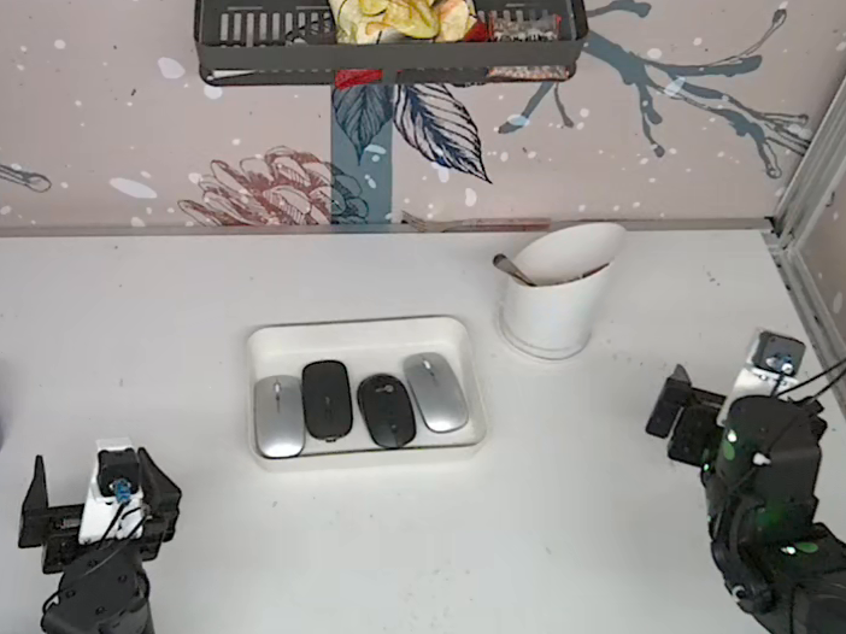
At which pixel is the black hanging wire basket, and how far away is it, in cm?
(262, 21), 95.0 cm
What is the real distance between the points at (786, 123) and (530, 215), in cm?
35.7
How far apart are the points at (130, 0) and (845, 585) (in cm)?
90.4
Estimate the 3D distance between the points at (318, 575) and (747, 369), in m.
0.458
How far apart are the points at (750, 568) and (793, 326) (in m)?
0.586
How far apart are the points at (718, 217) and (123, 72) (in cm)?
84.8
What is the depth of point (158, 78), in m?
1.097
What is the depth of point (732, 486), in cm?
67.6
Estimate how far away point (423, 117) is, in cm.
116.4
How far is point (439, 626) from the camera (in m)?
0.873
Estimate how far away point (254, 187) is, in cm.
122.7
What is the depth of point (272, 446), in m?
1.007
